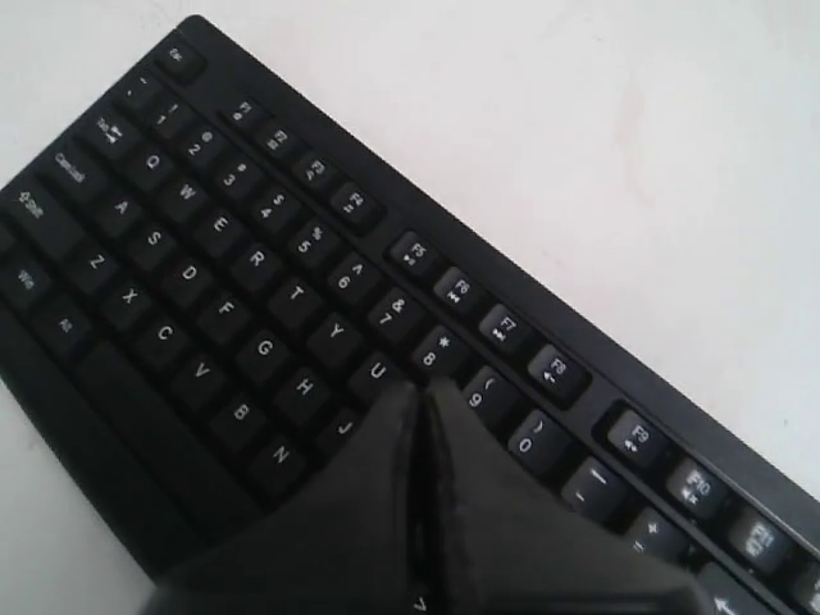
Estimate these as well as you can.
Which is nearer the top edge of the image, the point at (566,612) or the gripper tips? the gripper tips
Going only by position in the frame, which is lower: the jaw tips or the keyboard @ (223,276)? the jaw tips
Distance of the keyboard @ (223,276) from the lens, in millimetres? ~213 mm
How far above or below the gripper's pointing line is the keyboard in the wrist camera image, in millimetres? up: 1 mm
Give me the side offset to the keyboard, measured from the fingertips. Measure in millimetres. left: 63 mm
